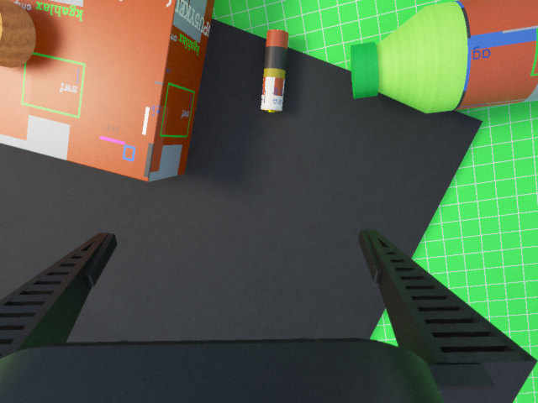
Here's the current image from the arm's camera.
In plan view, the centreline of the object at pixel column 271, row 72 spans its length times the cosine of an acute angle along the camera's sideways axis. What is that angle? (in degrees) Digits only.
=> 85
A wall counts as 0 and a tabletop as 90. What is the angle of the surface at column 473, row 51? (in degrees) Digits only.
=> 83
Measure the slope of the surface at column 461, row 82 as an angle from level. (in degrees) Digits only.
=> 36
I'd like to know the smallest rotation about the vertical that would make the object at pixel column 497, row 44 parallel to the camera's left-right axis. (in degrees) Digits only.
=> 6
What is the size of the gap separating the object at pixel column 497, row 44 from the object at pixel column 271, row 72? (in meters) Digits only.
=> 0.042
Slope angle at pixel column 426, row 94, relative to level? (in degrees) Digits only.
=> 55
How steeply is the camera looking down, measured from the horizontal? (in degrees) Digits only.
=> 76
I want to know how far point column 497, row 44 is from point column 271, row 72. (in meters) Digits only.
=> 0.124
